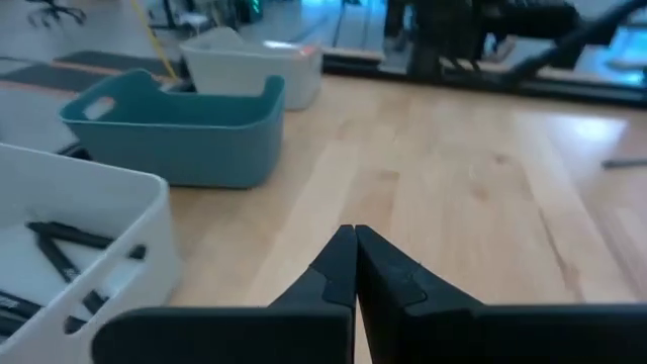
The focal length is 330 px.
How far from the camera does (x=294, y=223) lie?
0.299 m

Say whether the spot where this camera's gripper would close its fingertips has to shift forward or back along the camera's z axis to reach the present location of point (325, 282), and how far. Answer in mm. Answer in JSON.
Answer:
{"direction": "back", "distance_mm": 42}

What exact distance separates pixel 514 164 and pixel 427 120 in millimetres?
133

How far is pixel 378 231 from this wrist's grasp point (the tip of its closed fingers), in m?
0.188

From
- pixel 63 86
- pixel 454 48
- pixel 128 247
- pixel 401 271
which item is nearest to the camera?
pixel 401 271

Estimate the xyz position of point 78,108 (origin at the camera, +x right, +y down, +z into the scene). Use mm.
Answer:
(-240, -74, 314)

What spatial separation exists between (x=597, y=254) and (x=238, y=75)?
1.496ft

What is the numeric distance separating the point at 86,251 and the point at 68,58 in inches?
159.72

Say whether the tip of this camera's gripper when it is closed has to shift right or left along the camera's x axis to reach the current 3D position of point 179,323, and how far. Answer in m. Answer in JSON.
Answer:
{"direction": "left", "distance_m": 0.026}

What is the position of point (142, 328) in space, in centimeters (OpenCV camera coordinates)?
(-2.0, 1.6, 3.6)

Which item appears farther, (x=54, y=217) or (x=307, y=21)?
(x=307, y=21)

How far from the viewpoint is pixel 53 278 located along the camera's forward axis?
24.0cm

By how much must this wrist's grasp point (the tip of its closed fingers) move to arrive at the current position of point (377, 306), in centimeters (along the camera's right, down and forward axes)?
(0.2, 0.9, -3.3)

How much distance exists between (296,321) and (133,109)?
17.00 inches

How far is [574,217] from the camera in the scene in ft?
1.016

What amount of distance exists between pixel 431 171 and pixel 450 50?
1.011 feet

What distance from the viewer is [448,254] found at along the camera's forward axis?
272mm

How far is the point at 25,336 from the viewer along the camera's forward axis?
13.4 centimetres

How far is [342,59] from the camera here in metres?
0.631

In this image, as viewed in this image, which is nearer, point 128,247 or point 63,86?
point 128,247

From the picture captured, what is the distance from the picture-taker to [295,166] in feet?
1.224

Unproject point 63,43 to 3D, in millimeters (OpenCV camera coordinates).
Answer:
(-2926, -1574, 3603)

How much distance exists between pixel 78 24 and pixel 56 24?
272 mm

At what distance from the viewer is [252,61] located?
44.2 cm

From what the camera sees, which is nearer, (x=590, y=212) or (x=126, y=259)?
(x=126, y=259)

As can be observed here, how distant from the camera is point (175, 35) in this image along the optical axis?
376.6 cm

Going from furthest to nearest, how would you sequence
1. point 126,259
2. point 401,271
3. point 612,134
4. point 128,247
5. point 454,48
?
point 454,48 > point 612,134 > point 126,259 > point 128,247 > point 401,271
